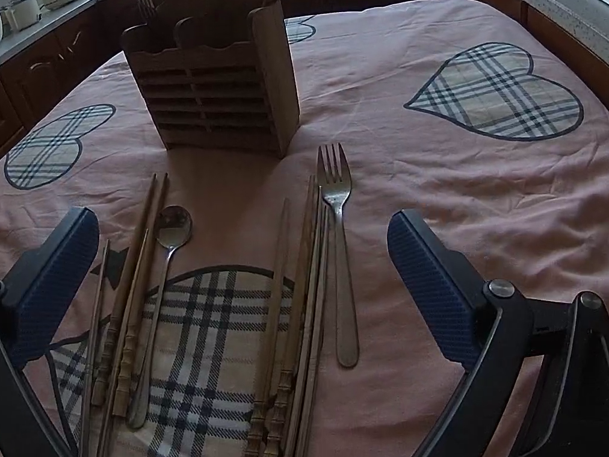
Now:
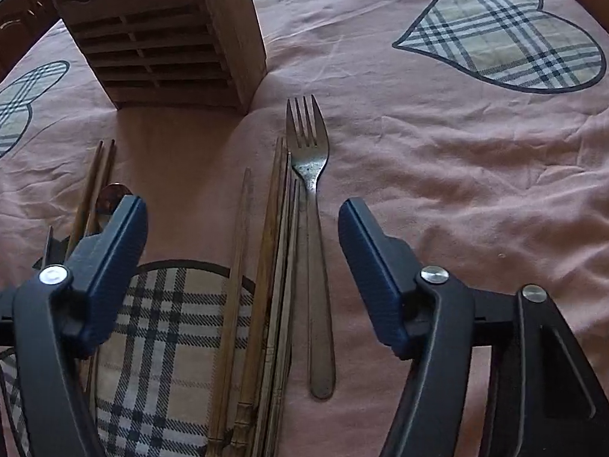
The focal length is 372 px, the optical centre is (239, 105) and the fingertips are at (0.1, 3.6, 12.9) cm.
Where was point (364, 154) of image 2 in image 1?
[380, 188]
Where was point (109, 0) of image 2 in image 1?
[177, 55]
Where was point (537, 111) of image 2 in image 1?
[519, 155]
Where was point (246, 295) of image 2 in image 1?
[286, 291]
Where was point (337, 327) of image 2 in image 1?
[360, 313]
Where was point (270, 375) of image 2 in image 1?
[307, 350]
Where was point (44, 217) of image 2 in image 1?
[101, 232]
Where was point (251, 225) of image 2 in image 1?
[290, 240]
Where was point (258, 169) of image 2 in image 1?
[295, 198]
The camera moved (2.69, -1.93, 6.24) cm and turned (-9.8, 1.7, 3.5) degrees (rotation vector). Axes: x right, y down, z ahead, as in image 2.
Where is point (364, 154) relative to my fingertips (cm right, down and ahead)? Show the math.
Same point in image 1: (380, 188)
Lens distortion: too large to triangulate
Depth by eye ≈ 22.5 cm
Right of the camera ≈ 8.0 cm
Down from the camera ≈ 3.1 cm
From the fingertips = (right, down, depth) − fingertips = (8.0, 3.1, 22.5) − (0.1, 3.6, 12.9) = (7.9, -0.5, 9.6) cm
Between the fingers? no
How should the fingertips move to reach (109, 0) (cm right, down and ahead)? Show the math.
Same point in image 1: (177, 55)
Lens distortion: too large to triangulate
Depth by eye ≈ 25.7 cm
Right of the camera ≈ -9.7 cm
Down from the camera ≈ -7.8 cm
From the fingertips = (right, down, depth) − fingertips = (-9.7, -7.8, 25.7) − (0.1, 3.6, 12.9) = (-9.8, -11.4, 12.8) cm
Between the fingers? no
